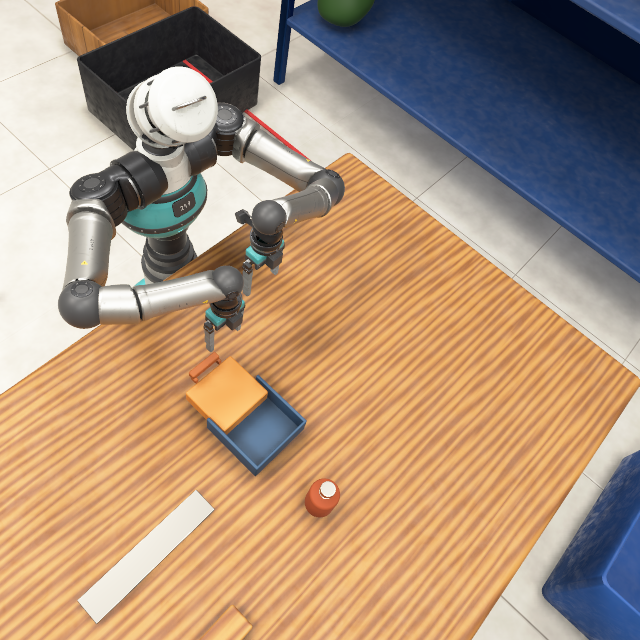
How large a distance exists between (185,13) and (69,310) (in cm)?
238.1

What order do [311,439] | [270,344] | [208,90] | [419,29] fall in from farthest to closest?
[419,29] > [270,344] > [311,439] > [208,90]

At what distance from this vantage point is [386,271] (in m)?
1.66

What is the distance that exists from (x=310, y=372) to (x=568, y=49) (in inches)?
100.80

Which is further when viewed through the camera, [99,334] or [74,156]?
[74,156]

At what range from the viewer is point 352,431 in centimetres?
140.5

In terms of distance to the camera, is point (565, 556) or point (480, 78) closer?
point (565, 556)

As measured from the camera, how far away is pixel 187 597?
1.18 meters

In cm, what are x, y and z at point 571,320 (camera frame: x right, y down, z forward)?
(113.3, 0.2, 266.4)

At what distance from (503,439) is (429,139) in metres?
2.08

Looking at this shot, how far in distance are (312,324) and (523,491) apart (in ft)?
2.14

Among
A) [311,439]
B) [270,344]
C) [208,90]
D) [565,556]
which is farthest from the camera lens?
[565,556]

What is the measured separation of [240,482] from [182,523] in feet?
0.48

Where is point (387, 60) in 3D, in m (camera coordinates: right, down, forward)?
(0.316, -1.216, 2.771)

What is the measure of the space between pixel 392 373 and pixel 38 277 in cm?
158.6

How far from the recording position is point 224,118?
139.1cm

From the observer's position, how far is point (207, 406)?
1.33 metres

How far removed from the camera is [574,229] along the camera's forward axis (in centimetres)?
241.9

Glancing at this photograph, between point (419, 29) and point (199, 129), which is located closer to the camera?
point (199, 129)

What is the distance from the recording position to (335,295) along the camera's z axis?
5.220 feet

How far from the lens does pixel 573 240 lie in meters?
2.91

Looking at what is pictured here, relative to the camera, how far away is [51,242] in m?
2.44

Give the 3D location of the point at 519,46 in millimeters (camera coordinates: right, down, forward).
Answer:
(1011, -1386, 2997)
